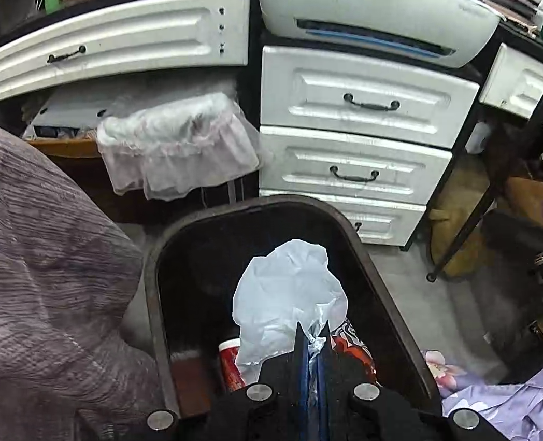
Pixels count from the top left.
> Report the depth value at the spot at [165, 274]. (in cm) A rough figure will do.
28 cm
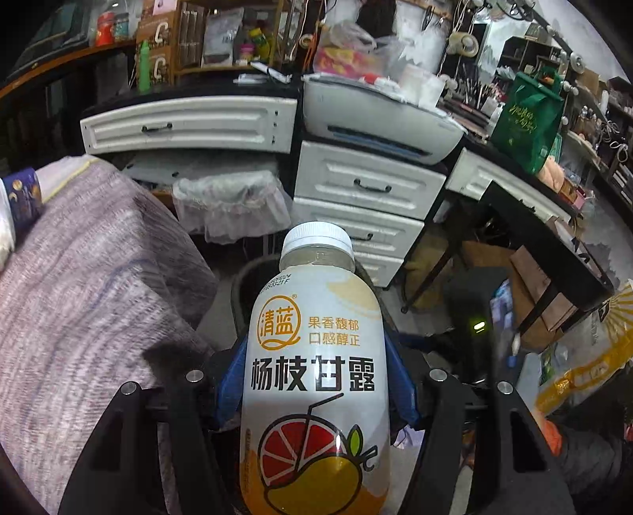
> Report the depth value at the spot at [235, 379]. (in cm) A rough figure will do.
8 cm
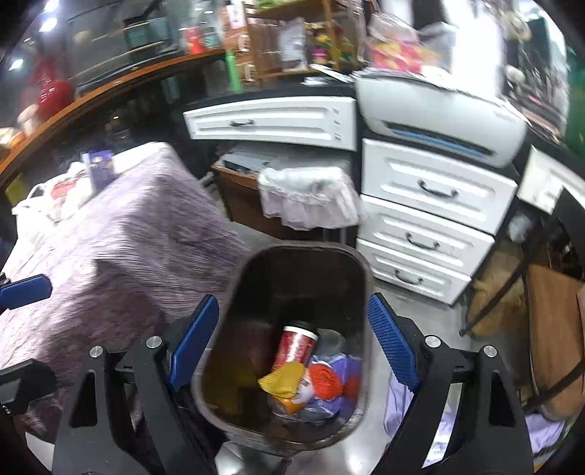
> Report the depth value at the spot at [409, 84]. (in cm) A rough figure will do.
32 cm
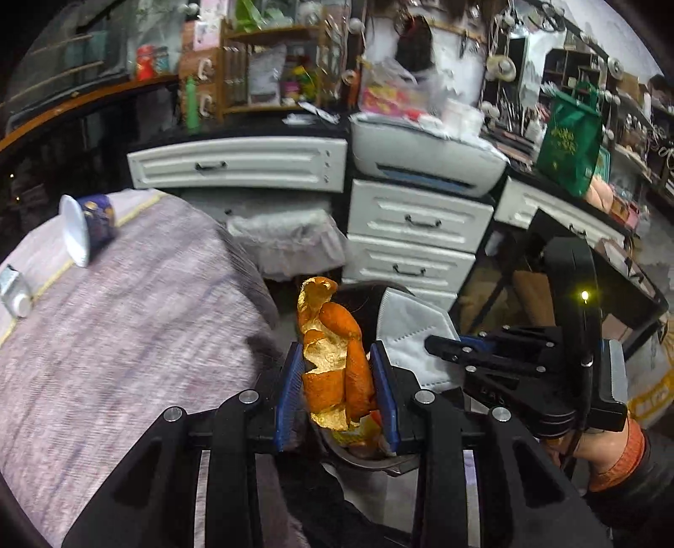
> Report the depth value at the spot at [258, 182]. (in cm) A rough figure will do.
62 cm
